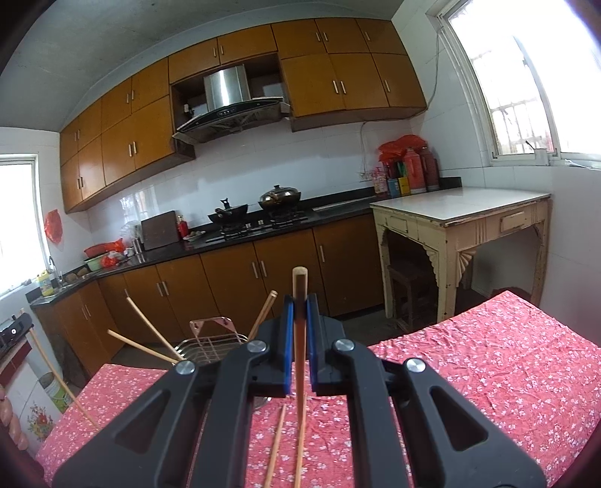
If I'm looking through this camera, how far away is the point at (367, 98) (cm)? 136.8cm.
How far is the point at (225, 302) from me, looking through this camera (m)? 1.448m.
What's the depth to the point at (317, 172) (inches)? 71.8in.
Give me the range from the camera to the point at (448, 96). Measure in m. 1.105m.
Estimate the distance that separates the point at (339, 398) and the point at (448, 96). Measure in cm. 179.4cm.
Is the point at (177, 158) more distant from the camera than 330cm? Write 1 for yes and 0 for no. 0
